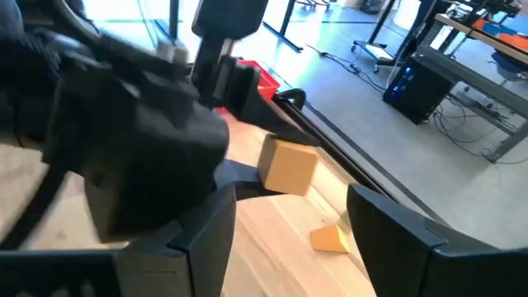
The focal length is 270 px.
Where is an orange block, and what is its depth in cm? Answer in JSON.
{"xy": [328, 236], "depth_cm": 38.8}
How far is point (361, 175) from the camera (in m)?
0.513
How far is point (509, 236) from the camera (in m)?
1.877
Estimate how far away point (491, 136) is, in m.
2.938
